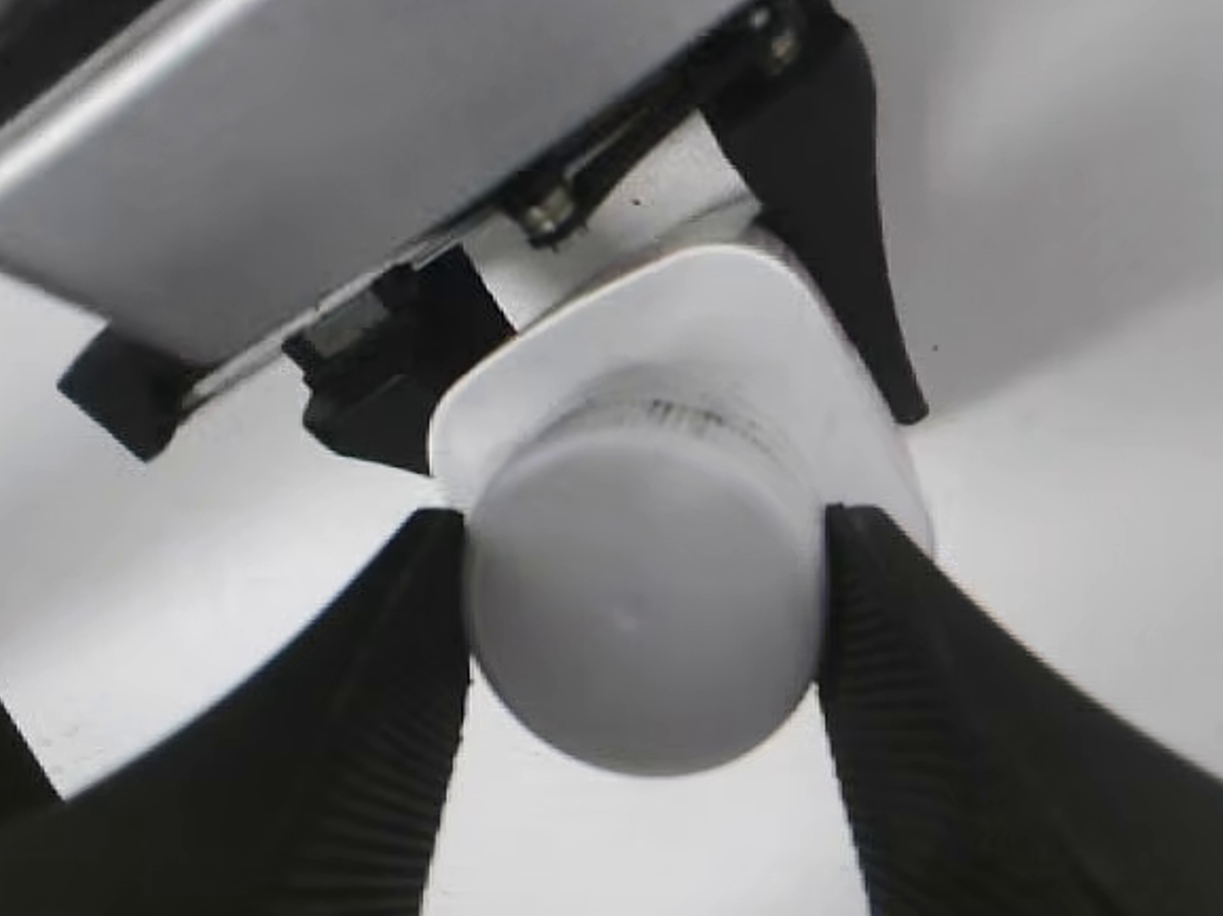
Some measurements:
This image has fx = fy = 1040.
Does the width of the cap near (640, 612) exceed 52 mm? Return a boolean. false
Distance of the cap near (640, 612) from the lens (millimeters)? Leave out the unit. 98
